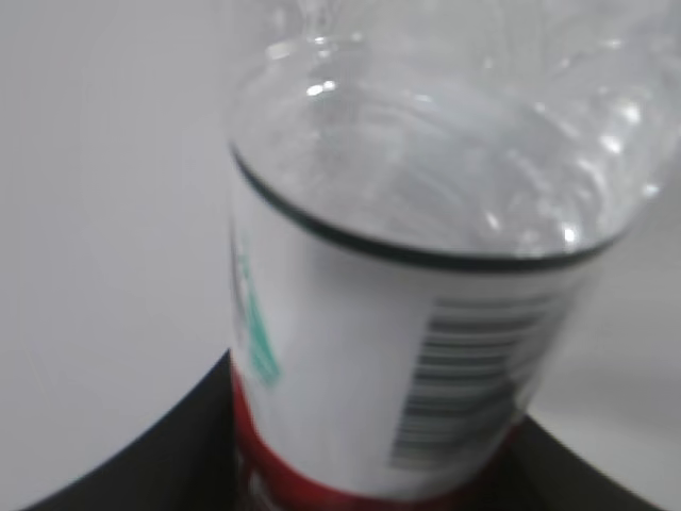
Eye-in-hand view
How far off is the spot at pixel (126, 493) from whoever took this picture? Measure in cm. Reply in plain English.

The distance between the lens and the spot at pixel (126, 493) is 6.7 cm.

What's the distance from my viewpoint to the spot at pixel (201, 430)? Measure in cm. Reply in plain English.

Seen from the camera, the spot at pixel (201, 430) lies at a depth of 8.4 cm.

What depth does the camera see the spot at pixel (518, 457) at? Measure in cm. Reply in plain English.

The spot at pixel (518, 457) appears at a camera distance of 7.8 cm.

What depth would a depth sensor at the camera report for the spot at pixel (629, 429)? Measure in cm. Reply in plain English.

In this image, the depth of the spot at pixel (629, 429) is roughly 21.9 cm.

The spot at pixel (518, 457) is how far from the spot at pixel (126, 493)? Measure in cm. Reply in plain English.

The spot at pixel (518, 457) lies at a distance from the spot at pixel (126, 493) of about 5.5 cm.

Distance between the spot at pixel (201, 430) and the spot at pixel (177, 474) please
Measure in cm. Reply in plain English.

Straight-line distance, the spot at pixel (201, 430) to the spot at pixel (177, 474): 1.2 cm.

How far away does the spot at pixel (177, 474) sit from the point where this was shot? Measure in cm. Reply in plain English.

The range from the camera to the spot at pixel (177, 474) is 7.2 cm.

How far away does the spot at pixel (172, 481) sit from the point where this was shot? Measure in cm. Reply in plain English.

The spot at pixel (172, 481) sits 7.0 cm from the camera.

